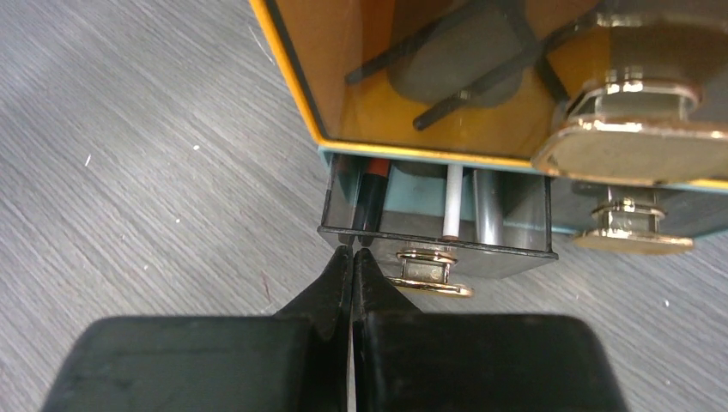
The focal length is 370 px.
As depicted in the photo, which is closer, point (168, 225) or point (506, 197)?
point (506, 197)

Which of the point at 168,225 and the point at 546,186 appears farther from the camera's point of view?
the point at 168,225

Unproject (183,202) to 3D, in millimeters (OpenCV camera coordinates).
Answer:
(-101, -4, 212)

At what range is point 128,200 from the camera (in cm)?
21.6

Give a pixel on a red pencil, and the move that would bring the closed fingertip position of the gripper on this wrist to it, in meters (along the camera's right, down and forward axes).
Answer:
(371, 193), offset (0.008, -0.025, 0.011)

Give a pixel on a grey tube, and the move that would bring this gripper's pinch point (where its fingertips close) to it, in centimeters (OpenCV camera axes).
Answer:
(488, 206), offset (5.6, -2.0, 0.2)

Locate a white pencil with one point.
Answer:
(451, 202)

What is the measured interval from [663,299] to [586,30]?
0.548ft

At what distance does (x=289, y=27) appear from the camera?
0.255 ft

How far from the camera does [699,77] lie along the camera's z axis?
0.074 metres

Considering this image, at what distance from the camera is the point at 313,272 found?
195 millimetres

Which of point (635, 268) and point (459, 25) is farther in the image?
point (635, 268)

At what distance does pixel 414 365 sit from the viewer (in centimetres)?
3.1

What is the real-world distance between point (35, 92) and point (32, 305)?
0.465 ft

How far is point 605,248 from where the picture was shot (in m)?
0.153

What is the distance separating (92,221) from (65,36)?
14.3cm

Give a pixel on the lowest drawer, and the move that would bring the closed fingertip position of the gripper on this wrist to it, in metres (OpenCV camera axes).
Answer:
[506, 253], offset (0.053, -0.004, -0.024)

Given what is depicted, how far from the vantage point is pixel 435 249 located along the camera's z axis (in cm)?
13.6

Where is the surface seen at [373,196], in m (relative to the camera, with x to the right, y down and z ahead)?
(0.006, -0.006, 0.161)

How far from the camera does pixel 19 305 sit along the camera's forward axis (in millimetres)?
204

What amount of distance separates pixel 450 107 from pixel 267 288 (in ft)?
0.451
